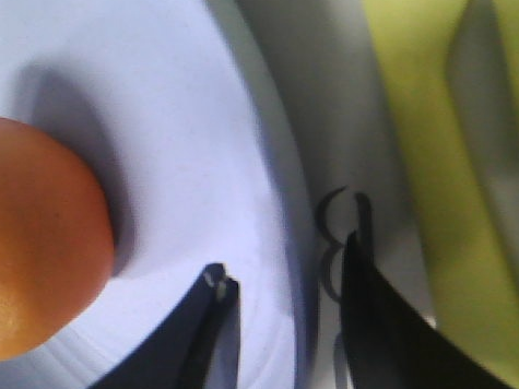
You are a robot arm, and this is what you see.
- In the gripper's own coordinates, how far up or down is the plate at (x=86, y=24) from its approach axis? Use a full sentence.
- The gripper's vertical error to the plate at (x=86, y=24), expressed in its own frame, is 0.051 metres up.
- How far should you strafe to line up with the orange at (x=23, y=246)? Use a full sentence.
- The arm's lateral step to align the jaws with the orange at (x=23, y=246) is 0.068 metres left.
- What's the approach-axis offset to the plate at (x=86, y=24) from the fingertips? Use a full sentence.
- In the pointing direction, the distance still to close between the jaws and the plate at (x=86, y=24) is 0.061 metres.
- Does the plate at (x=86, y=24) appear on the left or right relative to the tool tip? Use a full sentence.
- Compared with the jaws, the plate at (x=86, y=24) is off to the left.
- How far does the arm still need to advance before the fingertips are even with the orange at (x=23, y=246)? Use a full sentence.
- The forward offset of the orange at (x=23, y=246) from the gripper's fingertips along the tool axis is 0.023 metres.
